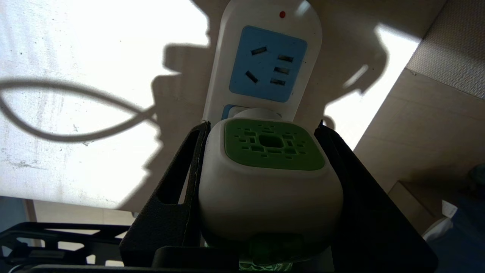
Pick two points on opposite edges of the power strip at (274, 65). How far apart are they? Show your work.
Actual size: about 4.9 cm
Opposite edges: (215, 54), (311, 72)
Size in the image = sqrt((311 - 215)^2 + (72 - 54)^2) = 98 px
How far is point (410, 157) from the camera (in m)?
1.01
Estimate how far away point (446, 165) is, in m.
1.07
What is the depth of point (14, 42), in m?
0.14
